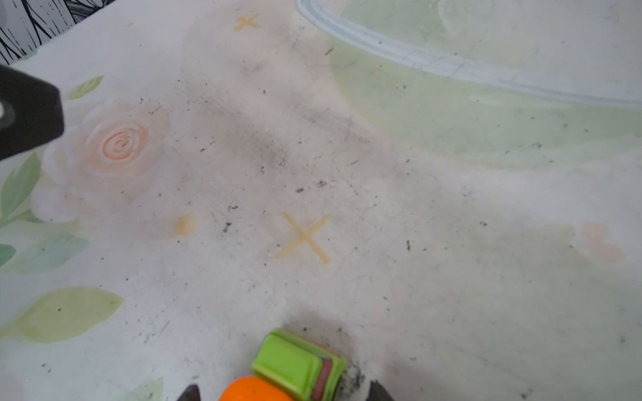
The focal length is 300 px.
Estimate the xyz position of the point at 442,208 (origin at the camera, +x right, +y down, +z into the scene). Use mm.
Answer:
(54, 5, 144)

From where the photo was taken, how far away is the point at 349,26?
0.23m

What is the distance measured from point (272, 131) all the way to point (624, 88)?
0.18 m

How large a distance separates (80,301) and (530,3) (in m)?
0.31

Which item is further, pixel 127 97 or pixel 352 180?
pixel 127 97

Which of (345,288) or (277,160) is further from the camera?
(277,160)

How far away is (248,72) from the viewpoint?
0.684 feet

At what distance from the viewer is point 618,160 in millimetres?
153

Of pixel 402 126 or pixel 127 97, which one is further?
pixel 127 97

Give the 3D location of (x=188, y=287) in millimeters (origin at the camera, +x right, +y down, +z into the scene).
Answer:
(-62, 38, 129)

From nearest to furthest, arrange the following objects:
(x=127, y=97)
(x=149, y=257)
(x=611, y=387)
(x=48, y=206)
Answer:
(x=611, y=387) < (x=149, y=257) < (x=48, y=206) < (x=127, y=97)

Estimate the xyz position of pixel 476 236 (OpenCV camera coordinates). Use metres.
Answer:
(0.066, 0.016, 0.136)

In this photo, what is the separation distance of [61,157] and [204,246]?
13.0 cm

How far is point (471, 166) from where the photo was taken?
0.16 meters

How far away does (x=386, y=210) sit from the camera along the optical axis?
14.5 centimetres

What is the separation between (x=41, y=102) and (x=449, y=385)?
0.531 feet

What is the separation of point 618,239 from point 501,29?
5.32 inches

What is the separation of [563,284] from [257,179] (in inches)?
5.45

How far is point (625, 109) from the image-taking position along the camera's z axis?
168mm

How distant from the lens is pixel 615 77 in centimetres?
18.0

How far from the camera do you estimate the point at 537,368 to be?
4.28 inches

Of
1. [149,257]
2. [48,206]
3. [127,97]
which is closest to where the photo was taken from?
[149,257]

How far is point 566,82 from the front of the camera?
0.18 metres
